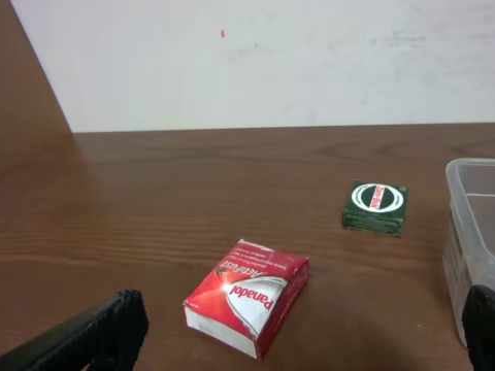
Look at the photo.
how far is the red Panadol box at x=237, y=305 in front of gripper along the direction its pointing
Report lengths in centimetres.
12
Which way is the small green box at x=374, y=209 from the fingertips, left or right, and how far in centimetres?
right 8
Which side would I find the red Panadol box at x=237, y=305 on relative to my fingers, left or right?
left
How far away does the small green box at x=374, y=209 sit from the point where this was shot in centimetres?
35
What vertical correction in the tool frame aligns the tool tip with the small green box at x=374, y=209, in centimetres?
down 11
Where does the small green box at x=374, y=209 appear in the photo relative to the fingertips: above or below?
above
